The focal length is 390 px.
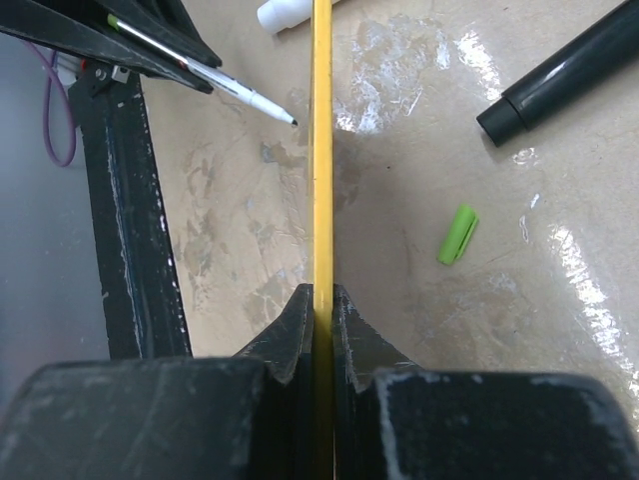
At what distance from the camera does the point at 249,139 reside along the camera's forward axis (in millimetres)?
373

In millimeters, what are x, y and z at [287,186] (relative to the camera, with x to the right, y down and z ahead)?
(-36, -52, 346)

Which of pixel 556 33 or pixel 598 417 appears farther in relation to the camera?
pixel 556 33

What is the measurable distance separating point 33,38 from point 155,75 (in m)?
0.068

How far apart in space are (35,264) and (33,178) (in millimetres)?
124

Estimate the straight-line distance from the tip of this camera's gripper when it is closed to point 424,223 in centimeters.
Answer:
15.7

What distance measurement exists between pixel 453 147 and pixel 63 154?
50.2 cm

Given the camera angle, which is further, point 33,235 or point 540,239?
point 33,235

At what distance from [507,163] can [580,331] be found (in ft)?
0.376

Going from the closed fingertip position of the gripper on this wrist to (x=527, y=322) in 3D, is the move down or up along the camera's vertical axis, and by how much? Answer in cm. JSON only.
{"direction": "down", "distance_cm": 3.0}

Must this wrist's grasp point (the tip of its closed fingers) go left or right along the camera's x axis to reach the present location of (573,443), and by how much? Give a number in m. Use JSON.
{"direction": "right", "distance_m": 0.020}

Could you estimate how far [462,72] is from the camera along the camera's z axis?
0.927ft

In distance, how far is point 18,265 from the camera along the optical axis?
21.05 inches

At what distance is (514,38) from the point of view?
0.268 meters

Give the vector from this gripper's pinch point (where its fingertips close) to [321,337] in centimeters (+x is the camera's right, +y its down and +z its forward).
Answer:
(0.0, 0.7, -4.2)

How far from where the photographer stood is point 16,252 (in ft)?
1.776

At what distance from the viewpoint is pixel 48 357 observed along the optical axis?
1.566ft

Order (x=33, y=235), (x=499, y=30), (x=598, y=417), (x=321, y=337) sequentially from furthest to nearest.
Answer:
(x=33, y=235) > (x=499, y=30) > (x=321, y=337) > (x=598, y=417)

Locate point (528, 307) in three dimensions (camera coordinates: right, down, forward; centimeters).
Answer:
(12.7, 3.9, 24.7)

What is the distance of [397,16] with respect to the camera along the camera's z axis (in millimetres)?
312

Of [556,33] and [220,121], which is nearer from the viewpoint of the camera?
[556,33]

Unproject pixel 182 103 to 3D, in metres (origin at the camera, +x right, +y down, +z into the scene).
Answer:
(-0.158, -0.155, 0.425)

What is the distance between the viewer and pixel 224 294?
0.367 metres

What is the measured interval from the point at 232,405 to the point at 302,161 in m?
0.322

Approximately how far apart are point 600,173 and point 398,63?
0.165 meters

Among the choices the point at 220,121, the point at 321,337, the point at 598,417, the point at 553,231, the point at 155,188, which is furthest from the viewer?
the point at 155,188

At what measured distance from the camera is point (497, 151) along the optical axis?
266mm
